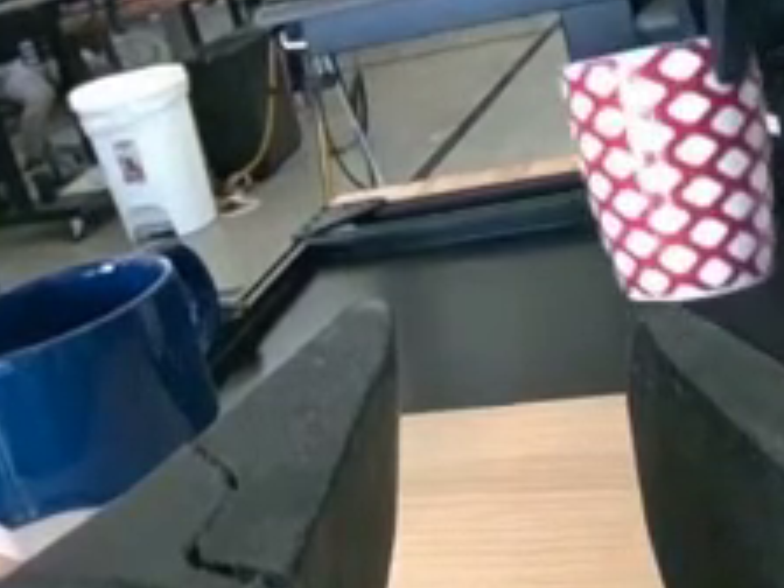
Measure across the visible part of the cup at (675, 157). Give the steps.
True size: about 10.8 cm
Opposite edges: (653, 45), (703, 296)
Apparent size = sqrt((703 - 653)^2 + (296 - 45)^2) = 256 px
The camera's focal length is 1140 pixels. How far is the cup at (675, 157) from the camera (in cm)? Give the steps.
Depth = focal length * true size / apparent size = 1140 * 10.8 / 256 = 48.1 cm
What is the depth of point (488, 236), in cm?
80.1
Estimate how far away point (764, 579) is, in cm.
7.4
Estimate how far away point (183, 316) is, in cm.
46.0
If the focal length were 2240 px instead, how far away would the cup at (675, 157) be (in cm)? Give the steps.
Depth = focal length * true size / apparent size = 2240 * 10.8 / 256 = 94.5 cm
